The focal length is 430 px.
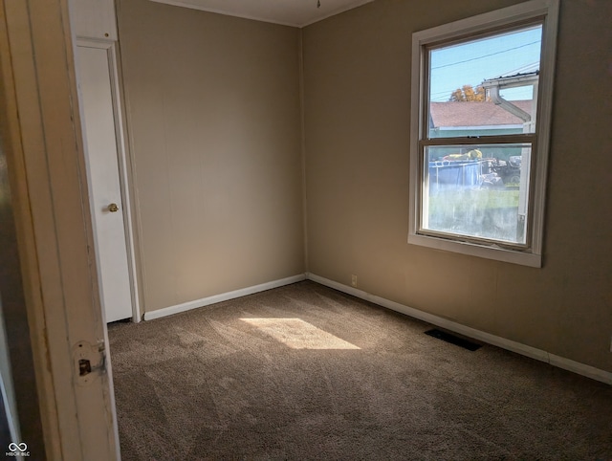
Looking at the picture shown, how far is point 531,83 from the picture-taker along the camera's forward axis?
278cm

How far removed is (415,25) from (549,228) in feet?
6.02

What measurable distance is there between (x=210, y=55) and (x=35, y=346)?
144 inches

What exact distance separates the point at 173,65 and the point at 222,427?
2.91 m

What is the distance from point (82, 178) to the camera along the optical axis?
2.29 ft

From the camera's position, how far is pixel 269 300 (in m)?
4.23

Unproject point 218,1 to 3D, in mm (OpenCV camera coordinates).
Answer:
(-737, -1928, 3625)

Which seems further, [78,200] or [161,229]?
[161,229]

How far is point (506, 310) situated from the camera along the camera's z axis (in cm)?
308

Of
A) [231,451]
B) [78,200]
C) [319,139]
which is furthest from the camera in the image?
[319,139]

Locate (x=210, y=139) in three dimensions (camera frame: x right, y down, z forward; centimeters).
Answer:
(-88, -84, 398)

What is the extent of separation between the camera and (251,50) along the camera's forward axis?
4117 millimetres

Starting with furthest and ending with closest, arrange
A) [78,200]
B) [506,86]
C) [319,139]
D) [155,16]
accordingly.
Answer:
[319,139]
[155,16]
[506,86]
[78,200]

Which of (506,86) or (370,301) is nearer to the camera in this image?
(506,86)

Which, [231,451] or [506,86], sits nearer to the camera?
[231,451]

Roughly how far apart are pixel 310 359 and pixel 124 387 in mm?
1222

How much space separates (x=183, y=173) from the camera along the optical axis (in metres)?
3.86

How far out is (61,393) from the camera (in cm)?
71

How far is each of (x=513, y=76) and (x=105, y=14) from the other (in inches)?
119

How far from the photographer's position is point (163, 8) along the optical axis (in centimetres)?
358

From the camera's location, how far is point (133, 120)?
3559 mm

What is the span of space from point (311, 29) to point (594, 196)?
3019 millimetres

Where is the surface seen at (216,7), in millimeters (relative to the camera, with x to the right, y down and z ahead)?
(-782, -1953, 3766)
